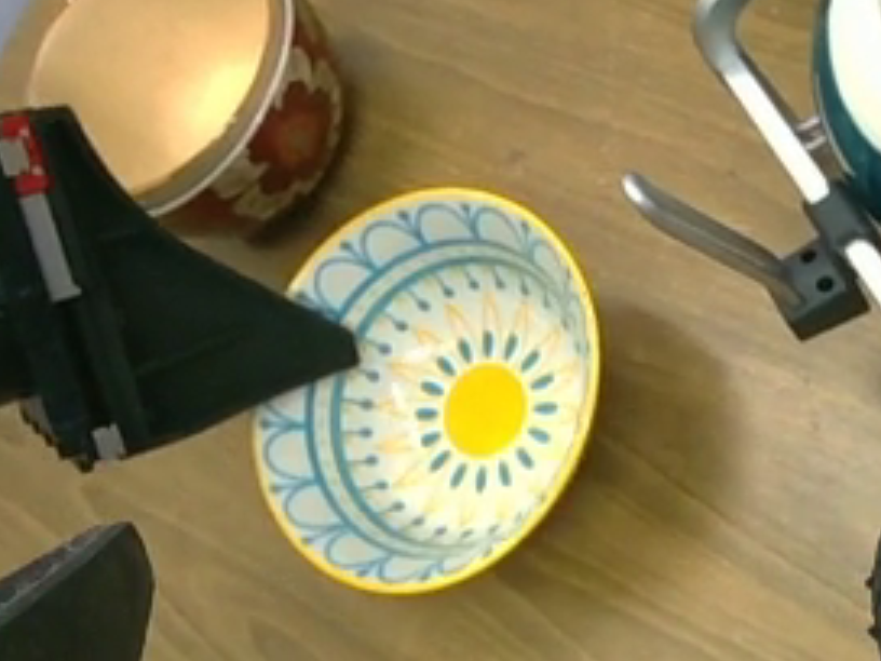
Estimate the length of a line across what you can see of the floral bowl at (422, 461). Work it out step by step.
Physical size ≈ 12.2 cm
Opposite edges: (377, 590), (485, 196)
Size in pixels = √((485 − 377)² + (590 − 196)²) = 409 px
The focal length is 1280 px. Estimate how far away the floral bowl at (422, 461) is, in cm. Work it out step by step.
Distance from the camera = focal length × physical size / size in pixels = 1280 × 12.2 / 409 = 38.2 cm
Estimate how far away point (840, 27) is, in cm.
28.6
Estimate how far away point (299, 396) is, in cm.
41.1
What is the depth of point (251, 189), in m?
0.46
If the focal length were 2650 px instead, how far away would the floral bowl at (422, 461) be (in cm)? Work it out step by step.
Distance from the camera = focal length × physical size / size in pixels = 2650 × 12.2 / 409 = 79.0 cm
